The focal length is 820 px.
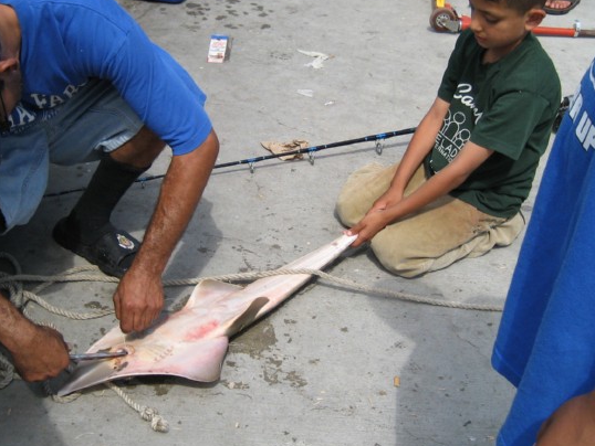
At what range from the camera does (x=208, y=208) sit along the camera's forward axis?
3.34m

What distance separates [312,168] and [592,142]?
2.40 meters

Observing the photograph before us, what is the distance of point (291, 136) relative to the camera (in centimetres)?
390

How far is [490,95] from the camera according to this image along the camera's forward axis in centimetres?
290

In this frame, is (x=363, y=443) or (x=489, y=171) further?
(x=489, y=171)

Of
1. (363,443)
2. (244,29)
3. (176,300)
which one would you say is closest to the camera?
(363,443)

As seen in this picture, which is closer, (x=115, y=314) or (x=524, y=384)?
(x=524, y=384)

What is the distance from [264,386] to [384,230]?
2.75 feet

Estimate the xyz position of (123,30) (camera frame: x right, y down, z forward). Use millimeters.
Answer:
(-525, -582, 2427)

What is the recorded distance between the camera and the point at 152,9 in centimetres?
502

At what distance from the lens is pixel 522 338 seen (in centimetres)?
153

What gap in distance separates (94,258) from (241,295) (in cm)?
58

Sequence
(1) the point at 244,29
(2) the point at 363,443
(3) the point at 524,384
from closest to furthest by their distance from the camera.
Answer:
(3) the point at 524,384
(2) the point at 363,443
(1) the point at 244,29

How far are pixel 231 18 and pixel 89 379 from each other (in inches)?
124

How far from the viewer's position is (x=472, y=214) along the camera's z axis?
10.3 ft

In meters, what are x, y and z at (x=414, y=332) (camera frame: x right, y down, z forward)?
(0.40, 0.38, 2.86)

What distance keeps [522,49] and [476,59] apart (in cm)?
22

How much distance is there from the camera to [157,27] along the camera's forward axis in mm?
4793

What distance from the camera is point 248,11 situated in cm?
513

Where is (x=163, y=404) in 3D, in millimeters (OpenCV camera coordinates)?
(-404, 546, 2460)

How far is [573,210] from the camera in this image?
1366 millimetres

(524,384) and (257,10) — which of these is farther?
(257,10)

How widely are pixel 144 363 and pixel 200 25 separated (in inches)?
113
